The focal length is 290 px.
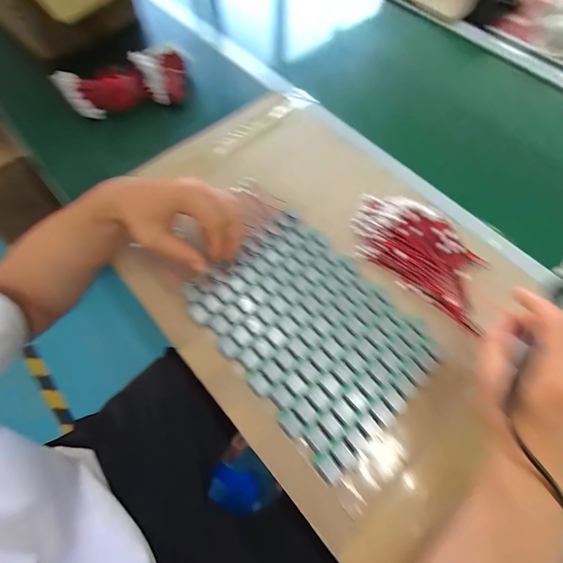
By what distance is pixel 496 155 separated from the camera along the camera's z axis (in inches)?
36.30

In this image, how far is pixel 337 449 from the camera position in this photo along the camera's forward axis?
0.295m

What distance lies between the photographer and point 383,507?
0.286 metres

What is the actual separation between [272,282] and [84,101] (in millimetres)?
433

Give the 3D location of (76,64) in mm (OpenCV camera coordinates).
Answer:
(-417, -442, 591)

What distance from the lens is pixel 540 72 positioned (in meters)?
0.636

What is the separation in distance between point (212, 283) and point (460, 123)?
3.275ft

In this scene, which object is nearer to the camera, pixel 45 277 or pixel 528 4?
pixel 45 277

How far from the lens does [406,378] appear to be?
32.3 centimetres

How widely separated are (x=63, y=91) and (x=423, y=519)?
0.724 m

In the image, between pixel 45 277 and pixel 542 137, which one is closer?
pixel 45 277

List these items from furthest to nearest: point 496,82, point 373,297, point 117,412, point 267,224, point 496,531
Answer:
point 496,82
point 117,412
point 267,224
point 373,297
point 496,531

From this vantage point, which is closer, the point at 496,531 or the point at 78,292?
the point at 496,531

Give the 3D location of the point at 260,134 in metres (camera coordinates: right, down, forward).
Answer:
(-0.035, -0.239, 0.473)

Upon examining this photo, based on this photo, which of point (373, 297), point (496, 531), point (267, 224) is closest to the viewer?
point (496, 531)

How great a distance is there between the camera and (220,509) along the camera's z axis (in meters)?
0.483

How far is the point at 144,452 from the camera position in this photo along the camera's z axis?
0.499 metres

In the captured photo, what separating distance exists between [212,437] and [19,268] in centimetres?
39.8

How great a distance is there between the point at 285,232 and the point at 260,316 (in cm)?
12.3

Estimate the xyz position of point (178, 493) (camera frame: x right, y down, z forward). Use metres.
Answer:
(-0.174, 0.359, 0.491)

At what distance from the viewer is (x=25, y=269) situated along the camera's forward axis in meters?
0.363

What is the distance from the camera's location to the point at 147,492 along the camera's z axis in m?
0.483

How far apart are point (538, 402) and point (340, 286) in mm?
209
